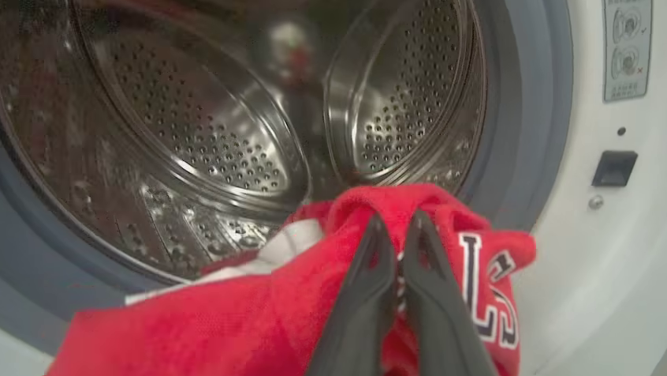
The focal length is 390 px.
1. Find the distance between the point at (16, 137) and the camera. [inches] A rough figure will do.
10 inches.
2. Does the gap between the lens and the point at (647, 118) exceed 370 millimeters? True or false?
False.
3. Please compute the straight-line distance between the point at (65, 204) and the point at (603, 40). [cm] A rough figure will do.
34 centimeters.
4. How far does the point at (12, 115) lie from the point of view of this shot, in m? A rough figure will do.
0.25 meters.
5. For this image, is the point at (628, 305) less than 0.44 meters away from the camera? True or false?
True.
